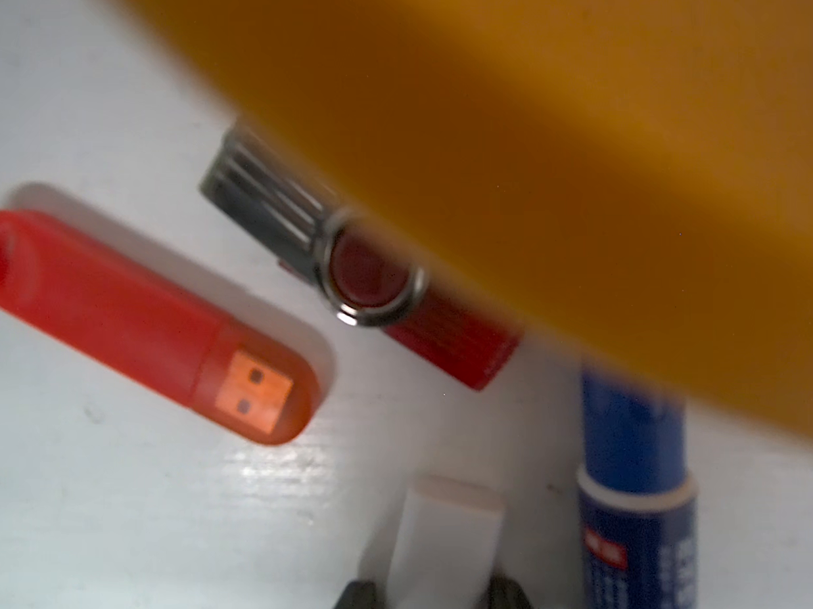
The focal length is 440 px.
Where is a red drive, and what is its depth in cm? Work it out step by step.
Location: (57, 278)
Opposite edges: (115, 369), (163, 278)
Size in the image = √((163 - 115)² + (369 - 278)²) = 103 px
True size ≈ 1.7 cm
Depth = focal length × true size / size in the image = 440 × 1.7 / 103 = 7.3 cm
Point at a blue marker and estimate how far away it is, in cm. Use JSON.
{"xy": [635, 483], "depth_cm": 7.3}
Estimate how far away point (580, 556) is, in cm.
9.2
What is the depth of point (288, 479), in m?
0.093
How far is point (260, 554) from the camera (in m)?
0.099
